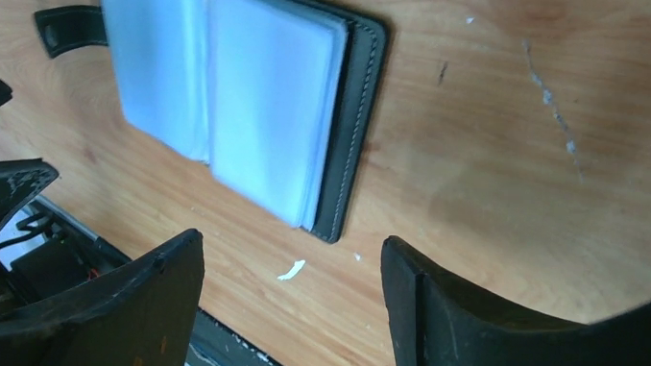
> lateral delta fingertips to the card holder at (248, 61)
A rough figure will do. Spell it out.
Two centimetres left.
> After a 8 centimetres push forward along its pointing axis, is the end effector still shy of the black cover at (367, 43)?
No.
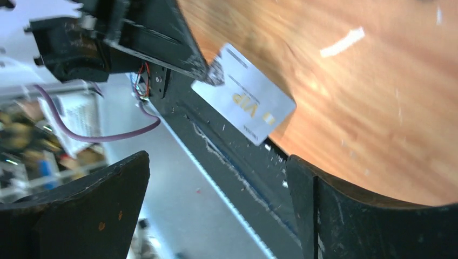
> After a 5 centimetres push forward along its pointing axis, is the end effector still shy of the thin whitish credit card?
Yes.
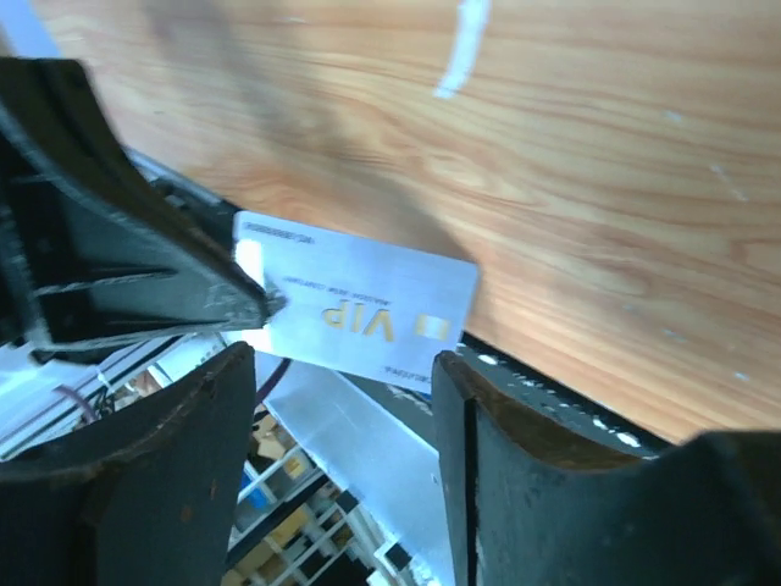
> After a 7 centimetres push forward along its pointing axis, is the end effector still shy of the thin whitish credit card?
No.
